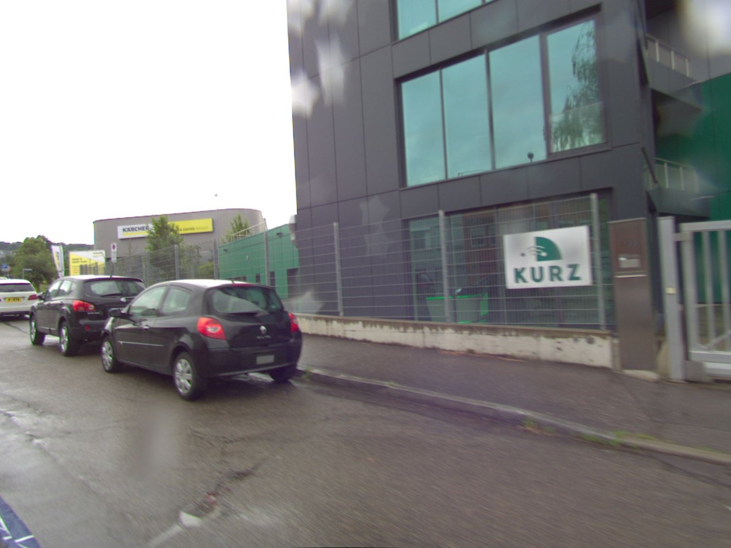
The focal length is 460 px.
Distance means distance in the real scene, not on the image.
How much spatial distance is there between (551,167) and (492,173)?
4.54 ft

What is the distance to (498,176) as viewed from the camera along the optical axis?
38.0 feet

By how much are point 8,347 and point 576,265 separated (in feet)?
38.4

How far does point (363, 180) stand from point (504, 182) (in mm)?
4272

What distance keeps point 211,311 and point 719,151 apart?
775 inches

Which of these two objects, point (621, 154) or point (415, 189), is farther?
point (415, 189)

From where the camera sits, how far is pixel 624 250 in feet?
21.2

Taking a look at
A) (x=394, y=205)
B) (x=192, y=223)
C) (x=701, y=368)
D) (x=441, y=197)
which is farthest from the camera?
(x=192, y=223)

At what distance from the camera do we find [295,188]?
15368 mm

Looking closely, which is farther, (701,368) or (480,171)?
(480,171)

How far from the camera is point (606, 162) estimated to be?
10223 mm

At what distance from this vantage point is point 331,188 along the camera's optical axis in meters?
14.6

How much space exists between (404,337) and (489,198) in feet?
16.4

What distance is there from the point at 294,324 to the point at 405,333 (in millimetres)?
2861

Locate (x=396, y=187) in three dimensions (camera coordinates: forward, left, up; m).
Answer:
(13.28, -0.90, 2.45)

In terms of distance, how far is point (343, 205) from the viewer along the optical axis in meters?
14.3

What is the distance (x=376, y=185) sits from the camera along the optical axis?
44.8 feet

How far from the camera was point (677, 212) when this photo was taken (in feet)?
20.6

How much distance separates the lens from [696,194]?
17.9 m

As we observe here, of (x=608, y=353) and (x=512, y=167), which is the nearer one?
(x=608, y=353)

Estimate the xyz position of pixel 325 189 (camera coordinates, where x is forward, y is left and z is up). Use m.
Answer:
(14.72, 1.30, 2.66)

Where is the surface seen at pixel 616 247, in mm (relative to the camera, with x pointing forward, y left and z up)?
(6508, -3496, 356)

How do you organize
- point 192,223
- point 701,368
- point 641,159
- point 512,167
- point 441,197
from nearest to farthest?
point 701,368
point 641,159
point 512,167
point 441,197
point 192,223
